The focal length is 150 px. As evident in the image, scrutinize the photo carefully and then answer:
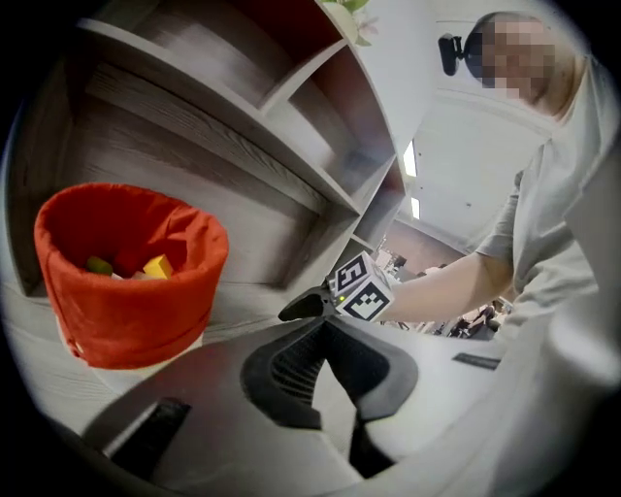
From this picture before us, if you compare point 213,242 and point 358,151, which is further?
point 358,151

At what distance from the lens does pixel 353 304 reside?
179 millimetres

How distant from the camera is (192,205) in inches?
8.78

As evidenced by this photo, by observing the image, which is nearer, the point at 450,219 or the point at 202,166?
the point at 202,166

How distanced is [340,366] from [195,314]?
11.8 centimetres

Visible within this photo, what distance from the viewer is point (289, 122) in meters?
0.257

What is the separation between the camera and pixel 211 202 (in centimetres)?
24.5

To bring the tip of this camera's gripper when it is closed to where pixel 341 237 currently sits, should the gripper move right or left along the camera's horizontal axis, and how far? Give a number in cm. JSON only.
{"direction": "right", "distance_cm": 5.9}

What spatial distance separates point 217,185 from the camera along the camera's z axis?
0.239m

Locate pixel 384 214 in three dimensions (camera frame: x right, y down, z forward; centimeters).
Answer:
(29.0, -13.6, 58.5)

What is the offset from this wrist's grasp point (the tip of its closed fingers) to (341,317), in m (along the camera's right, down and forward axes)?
(0.010, -0.001, -0.011)

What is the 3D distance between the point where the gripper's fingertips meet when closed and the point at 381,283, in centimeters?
10.4

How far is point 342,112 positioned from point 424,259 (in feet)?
16.417

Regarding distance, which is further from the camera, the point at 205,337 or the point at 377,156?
the point at 377,156

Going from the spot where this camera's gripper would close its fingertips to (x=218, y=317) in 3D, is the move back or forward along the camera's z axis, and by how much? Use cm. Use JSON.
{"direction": "forward", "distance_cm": 13.7}

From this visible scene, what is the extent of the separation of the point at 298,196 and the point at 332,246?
164 millimetres

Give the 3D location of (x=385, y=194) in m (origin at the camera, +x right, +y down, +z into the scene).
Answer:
(0.304, -0.227, 0.593)

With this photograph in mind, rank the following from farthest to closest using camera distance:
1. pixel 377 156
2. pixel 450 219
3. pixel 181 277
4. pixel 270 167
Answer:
pixel 450 219
pixel 377 156
pixel 270 167
pixel 181 277

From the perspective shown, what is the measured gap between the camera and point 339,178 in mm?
429

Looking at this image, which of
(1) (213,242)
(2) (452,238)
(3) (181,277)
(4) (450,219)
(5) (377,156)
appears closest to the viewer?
(3) (181,277)

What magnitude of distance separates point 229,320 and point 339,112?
1.833 ft

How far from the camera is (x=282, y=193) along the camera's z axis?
34.2 cm

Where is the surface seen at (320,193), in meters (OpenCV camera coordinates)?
(0.011, -0.145, 0.393)

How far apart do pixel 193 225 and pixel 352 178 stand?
41.2 cm

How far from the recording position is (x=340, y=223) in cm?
40.8

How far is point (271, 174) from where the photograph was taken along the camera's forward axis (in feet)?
0.948

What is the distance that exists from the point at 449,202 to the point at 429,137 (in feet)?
5.575
